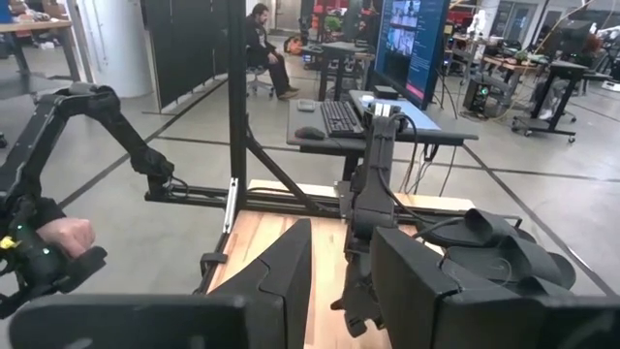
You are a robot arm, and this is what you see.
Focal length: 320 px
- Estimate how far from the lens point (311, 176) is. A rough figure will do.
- 3.0 m
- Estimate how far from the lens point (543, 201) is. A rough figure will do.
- 2.9 m
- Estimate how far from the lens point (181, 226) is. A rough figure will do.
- 2.2 m
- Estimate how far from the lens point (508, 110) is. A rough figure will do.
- 5.3 m
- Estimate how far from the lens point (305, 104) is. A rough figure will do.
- 1.7 m
